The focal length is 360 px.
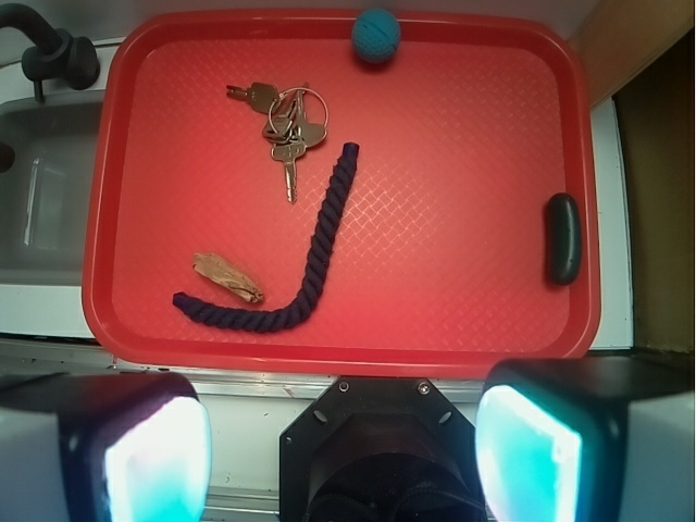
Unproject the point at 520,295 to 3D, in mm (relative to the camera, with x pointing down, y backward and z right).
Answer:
(23, -282, 152)

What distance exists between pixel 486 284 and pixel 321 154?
171 mm

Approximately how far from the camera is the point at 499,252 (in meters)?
0.286

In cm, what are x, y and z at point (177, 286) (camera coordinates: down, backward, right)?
(1.7, -29.3, -12.6)

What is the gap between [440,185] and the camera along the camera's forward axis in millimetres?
293

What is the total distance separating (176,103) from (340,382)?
10.81 inches

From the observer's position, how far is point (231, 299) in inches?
11.41

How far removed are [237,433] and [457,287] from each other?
0.210 meters

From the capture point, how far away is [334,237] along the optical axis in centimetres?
28.8

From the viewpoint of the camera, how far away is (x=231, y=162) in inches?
11.86

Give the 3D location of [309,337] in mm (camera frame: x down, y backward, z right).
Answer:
(56, -284, -17)

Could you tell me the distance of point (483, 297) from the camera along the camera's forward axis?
0.928 feet

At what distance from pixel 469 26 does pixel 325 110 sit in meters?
0.145

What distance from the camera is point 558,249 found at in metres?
0.271

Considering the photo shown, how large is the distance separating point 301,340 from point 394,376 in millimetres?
76

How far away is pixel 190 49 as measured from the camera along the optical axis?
314 mm

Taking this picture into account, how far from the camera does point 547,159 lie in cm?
29.2

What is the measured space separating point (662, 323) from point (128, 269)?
0.434 m
